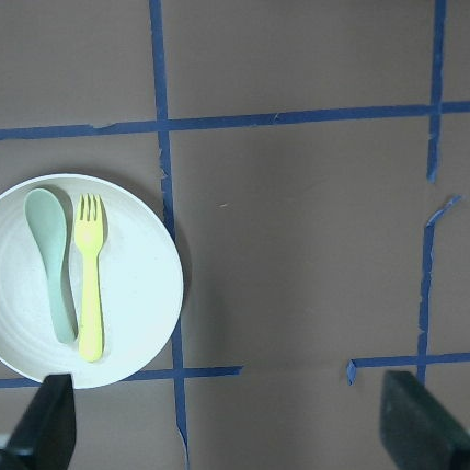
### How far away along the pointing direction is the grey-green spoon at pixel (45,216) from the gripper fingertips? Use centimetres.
30 centimetres ahead.

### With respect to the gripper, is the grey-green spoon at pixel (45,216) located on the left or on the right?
Left, judging by the image.

